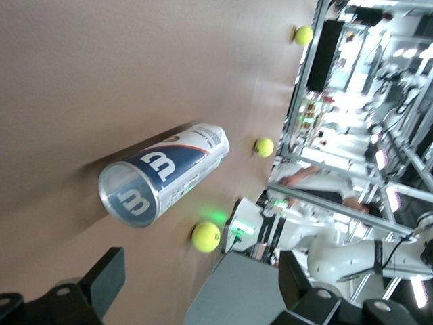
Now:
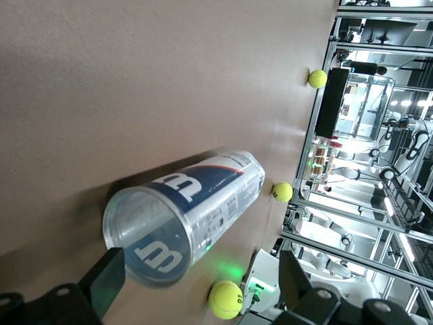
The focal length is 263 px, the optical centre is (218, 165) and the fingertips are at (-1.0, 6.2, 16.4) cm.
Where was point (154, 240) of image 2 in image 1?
[131, 188]
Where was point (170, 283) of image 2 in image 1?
[143, 226]
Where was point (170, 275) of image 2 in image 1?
[142, 220]
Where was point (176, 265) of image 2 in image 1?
[144, 210]
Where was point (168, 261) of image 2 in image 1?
[139, 206]
